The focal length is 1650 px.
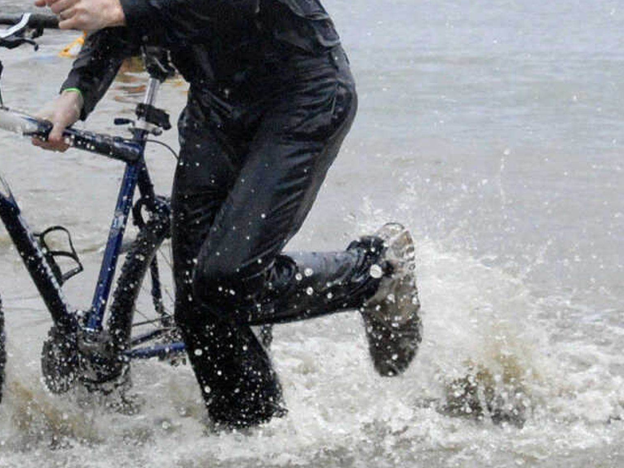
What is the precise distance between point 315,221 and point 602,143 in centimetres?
330

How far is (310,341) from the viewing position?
6640mm

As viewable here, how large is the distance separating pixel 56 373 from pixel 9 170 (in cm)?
496

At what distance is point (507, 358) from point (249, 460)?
1267 millimetres

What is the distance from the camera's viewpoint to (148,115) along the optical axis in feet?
16.5

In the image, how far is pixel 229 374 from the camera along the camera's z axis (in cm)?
516

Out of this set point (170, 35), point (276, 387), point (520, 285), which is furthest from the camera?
point (520, 285)

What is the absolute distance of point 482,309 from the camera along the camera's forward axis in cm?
652

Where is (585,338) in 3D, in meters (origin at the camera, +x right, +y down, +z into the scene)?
(1.11, 0.42, 6.80)

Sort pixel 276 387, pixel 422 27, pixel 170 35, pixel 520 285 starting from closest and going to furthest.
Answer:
1. pixel 170 35
2. pixel 276 387
3. pixel 520 285
4. pixel 422 27

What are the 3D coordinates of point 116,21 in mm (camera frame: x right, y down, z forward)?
(-509, -553, 4265)

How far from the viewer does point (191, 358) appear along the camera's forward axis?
5.10 m

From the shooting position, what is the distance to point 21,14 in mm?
4556

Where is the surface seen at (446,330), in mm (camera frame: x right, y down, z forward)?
(492, 354, 6138)

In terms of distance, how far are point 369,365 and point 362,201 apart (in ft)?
10.7

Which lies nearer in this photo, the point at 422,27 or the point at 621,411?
the point at 621,411

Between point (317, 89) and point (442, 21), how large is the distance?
1502 cm

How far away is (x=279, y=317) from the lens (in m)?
5.04

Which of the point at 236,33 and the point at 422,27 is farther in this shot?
the point at 422,27

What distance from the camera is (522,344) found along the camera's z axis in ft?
20.3

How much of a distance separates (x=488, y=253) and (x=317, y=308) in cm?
331

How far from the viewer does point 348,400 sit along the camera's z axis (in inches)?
230

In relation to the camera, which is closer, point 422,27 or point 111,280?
point 111,280
